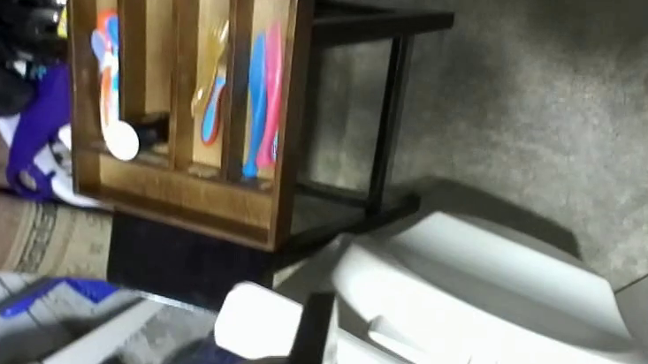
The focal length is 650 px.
nearer to lens (the spot at (x=152, y=245) / the compartmented wooden tray seen at (x=288, y=117)): the compartmented wooden tray seen at (x=288, y=117)
nearer to lens (the spot at (x=39, y=311) / the spot at (x=323, y=125)): the spot at (x=323, y=125)
nearer to lens (the spot at (x=360, y=290) / the spot at (x=642, y=23)): the spot at (x=360, y=290)
nearer to lens (the spot at (x=573, y=28) / the spot at (x=163, y=348)): the spot at (x=573, y=28)
spatial distance the spot at (x=163, y=348) to the compartmented wooden tray seen at (x=288, y=117): 1.43 m
point-to-point distance the spot at (x=642, y=23)–the spot at (x=573, y=28): 0.14 m
spatial distance the spot at (x=39, y=311) to the spot at (x=360, y=290): 1.41 m
estimated 3D distance, the spot at (x=152, y=245) to the spot at (x=323, y=125): 0.73 m
